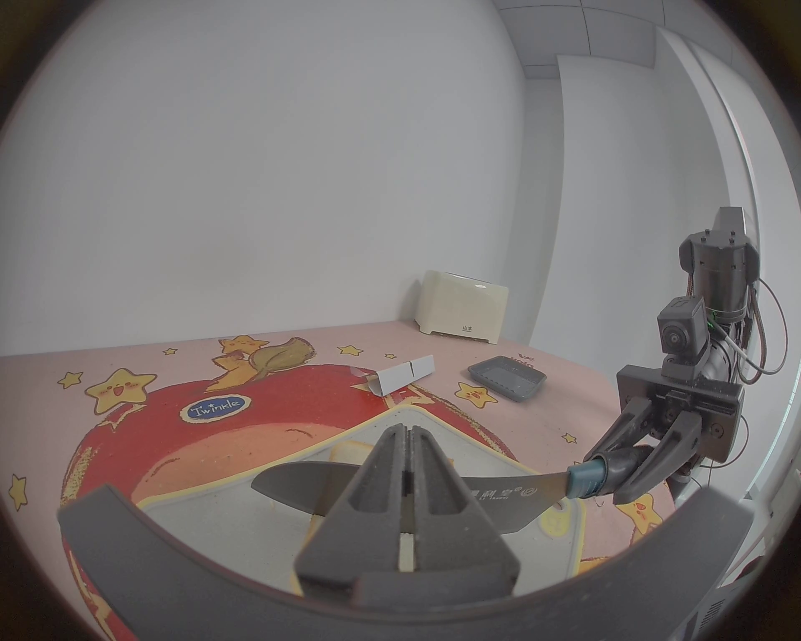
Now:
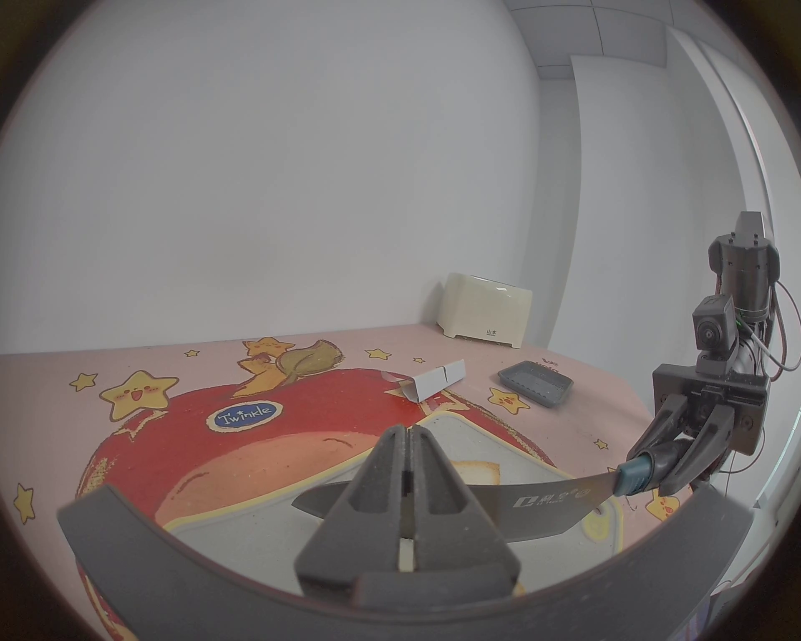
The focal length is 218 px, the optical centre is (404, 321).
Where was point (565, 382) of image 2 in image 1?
[538, 377]
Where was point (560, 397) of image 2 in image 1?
[530, 391]
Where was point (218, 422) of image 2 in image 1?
[190, 414]
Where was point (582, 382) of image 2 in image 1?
[557, 377]
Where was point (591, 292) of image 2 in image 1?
[571, 289]
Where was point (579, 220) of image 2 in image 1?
[559, 218]
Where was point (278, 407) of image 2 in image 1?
[247, 400]
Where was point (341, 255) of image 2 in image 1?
[315, 254]
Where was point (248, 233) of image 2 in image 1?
[222, 234]
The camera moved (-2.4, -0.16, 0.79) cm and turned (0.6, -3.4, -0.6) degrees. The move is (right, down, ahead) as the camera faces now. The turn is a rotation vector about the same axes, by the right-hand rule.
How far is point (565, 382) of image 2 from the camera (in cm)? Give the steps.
Match in image 1: (538, 377)
Lens distortion: too large to triangulate
Depth ≈ 31.2 cm
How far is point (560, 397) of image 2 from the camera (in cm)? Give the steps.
Match in image 1: (530, 391)
Lens distortion: too large to triangulate
Depth ≈ 25.6 cm
